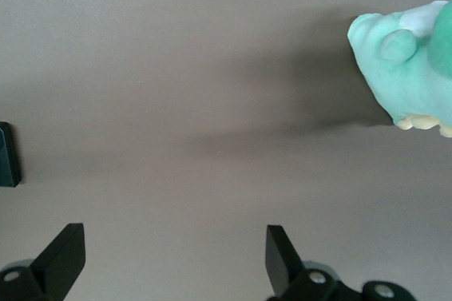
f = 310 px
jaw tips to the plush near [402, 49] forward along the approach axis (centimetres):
8.8
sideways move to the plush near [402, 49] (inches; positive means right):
6.8
